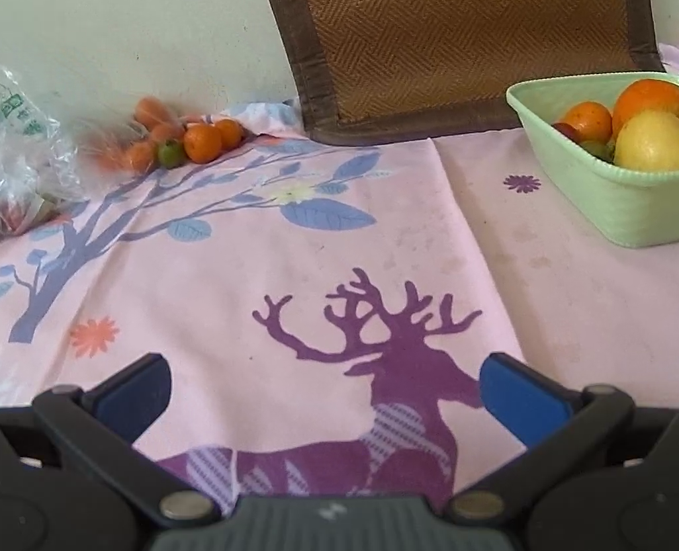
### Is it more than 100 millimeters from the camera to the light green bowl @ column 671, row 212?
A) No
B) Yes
B)

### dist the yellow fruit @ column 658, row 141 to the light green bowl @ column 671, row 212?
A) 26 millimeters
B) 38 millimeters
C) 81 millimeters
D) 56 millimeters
B)

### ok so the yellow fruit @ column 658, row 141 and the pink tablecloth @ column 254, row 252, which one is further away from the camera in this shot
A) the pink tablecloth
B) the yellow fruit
A)

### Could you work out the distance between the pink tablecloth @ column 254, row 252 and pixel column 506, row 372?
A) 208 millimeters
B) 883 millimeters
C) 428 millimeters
A)

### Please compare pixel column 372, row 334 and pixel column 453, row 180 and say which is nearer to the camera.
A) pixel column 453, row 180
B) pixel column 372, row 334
B)

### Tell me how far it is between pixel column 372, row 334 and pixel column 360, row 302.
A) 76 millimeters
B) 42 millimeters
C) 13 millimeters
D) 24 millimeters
D)

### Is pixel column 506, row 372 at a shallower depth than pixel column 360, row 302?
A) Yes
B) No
A)

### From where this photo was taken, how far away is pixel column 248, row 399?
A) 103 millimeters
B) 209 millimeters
B)

